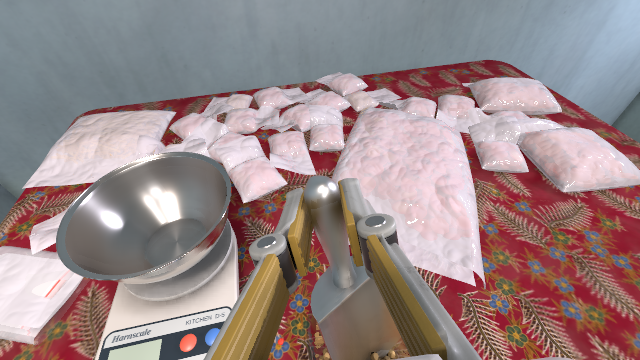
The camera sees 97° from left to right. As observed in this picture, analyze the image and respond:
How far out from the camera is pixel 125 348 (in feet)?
1.10

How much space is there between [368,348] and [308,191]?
198 millimetres

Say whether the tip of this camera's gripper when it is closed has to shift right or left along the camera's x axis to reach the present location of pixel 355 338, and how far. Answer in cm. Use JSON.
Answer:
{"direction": "right", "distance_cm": 2.9}

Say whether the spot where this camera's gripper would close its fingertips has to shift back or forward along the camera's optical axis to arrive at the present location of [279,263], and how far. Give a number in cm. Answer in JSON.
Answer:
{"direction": "back", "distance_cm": 5.0}

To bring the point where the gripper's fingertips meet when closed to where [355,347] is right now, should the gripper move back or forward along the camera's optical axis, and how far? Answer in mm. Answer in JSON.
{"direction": "forward", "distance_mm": 91}

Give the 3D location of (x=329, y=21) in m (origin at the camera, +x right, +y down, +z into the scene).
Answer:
(0.030, -0.503, 0.906)

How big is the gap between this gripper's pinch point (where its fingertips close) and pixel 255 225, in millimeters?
337

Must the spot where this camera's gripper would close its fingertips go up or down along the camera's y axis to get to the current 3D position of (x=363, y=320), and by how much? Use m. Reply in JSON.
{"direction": "down", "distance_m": 0.106}

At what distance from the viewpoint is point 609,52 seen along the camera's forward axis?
1.23m

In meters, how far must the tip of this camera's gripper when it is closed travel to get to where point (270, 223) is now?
0.33

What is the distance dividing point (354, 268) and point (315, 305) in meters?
0.04

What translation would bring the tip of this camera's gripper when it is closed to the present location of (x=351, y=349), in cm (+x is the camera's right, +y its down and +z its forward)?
(2.5, 13.3, 8.5)

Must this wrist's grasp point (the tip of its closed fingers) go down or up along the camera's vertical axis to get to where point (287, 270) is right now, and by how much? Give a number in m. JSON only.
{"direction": "down", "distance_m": 0.021}

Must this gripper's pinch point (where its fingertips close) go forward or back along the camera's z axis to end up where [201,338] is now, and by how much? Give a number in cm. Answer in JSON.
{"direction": "forward", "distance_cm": 16.9}

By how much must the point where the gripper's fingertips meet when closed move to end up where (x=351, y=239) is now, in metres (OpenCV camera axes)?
(0.011, 0.008, -0.040)

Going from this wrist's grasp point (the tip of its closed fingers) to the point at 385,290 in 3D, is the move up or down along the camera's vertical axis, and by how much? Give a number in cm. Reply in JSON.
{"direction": "down", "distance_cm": 2.1}

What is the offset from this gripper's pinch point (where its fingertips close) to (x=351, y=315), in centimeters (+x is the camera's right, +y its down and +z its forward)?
(2.4, 9.9, 7.8)

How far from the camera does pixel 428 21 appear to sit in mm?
972

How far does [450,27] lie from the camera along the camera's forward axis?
1.00m
